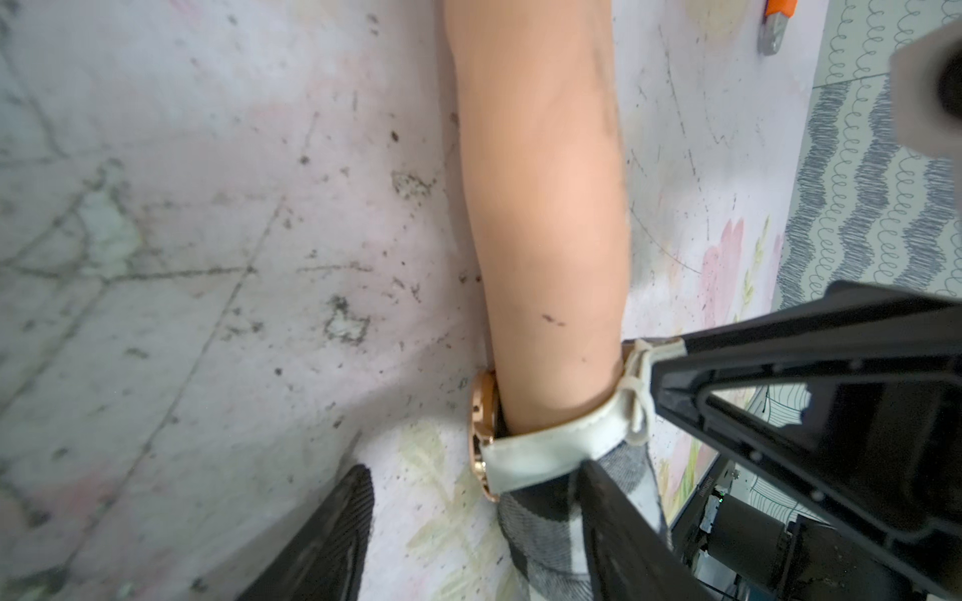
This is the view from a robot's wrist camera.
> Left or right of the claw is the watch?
right
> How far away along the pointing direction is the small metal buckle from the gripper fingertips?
about 1.7 centimetres
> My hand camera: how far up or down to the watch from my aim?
0.3 centimetres up
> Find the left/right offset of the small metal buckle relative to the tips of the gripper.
0.3 centimetres right
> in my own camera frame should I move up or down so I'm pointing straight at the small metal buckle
up
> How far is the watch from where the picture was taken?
about 9.8 centimetres
